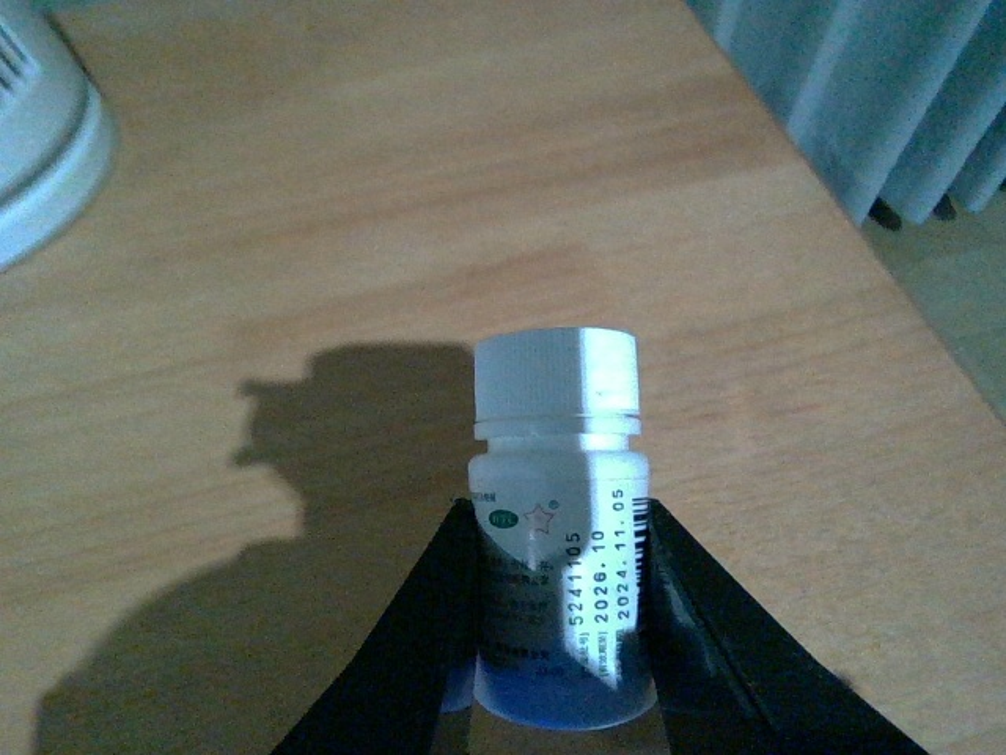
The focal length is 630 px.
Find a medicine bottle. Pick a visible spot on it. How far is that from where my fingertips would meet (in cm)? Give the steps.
Where the fingertips would meet: at (552, 525), depth: about 10.0 cm
Medicine bottle: at (560, 483), depth: about 8.6 cm
Ahead = object depth - fingertip depth = 8.6 - 10.0 = -1.4 cm
Right of the fingertips: about 0.0 cm
Down from the fingertips: about -0.9 cm
Total distance = sqrt(ahead^2 + right^2 + down^2) = sqrt((-1.4)^2 + 0.0^2 + (-0.9)^2) = 1.7 cm
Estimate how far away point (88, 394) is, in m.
0.180
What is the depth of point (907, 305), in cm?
18.3
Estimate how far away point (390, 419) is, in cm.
17.1
